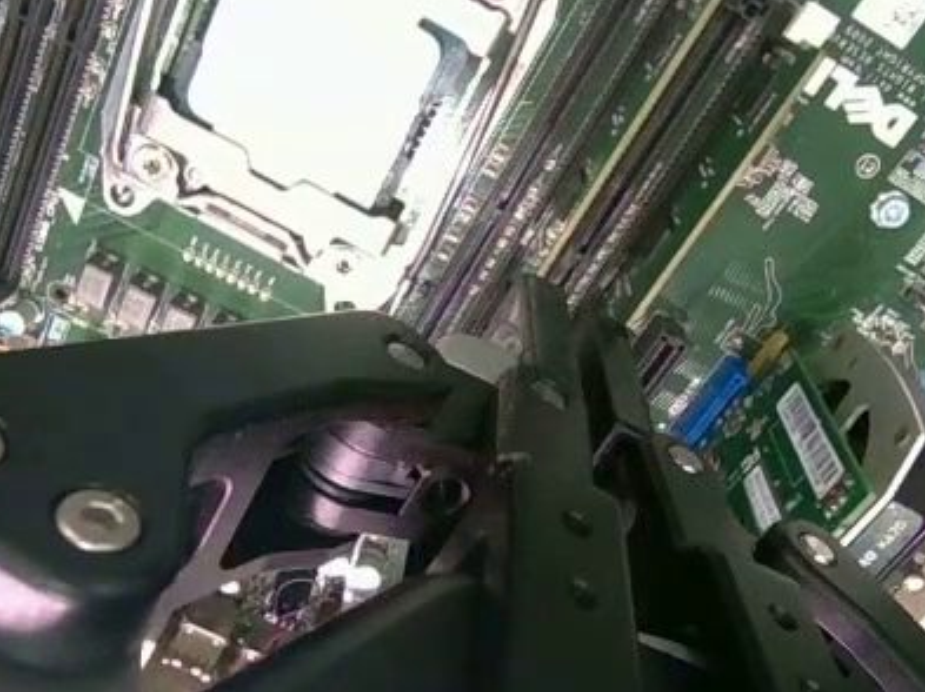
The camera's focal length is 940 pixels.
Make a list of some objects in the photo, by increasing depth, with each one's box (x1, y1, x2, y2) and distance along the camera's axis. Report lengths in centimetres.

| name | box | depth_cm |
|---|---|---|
| white plastic connector | [784, 0, 840, 49] | 16.7 |
| blue connector | [671, 355, 751, 447] | 21.5 |

